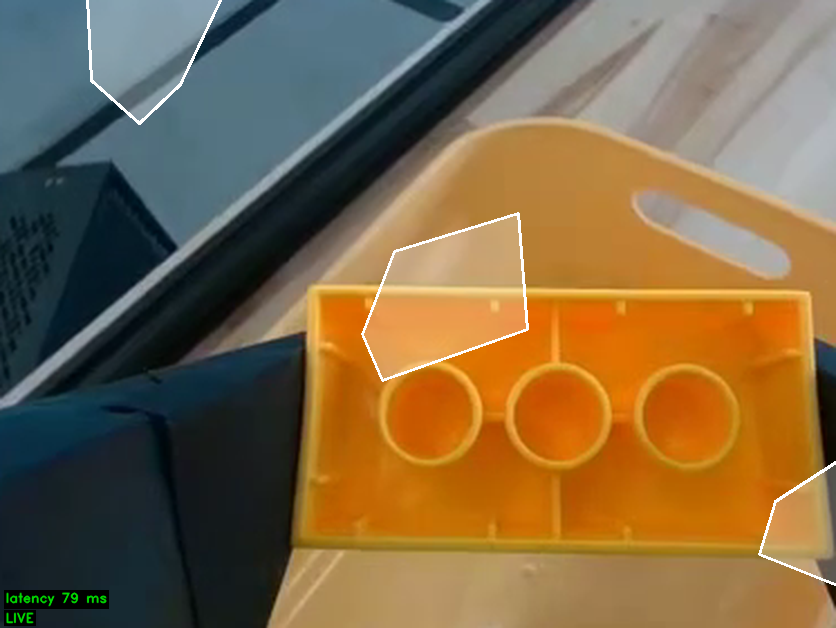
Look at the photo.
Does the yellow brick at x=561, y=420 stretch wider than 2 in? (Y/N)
N
